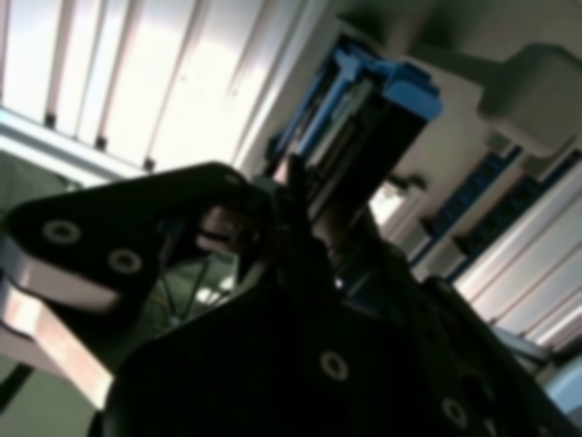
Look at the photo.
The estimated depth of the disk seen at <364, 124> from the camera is 11 centimetres.
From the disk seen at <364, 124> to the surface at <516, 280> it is 31 centimetres.
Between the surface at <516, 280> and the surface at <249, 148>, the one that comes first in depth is the surface at <249, 148>.
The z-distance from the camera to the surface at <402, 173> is 28 centimetres.
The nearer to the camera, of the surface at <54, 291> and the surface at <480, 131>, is the surface at <54, 291>.
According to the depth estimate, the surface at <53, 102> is 27 centimetres from the camera.
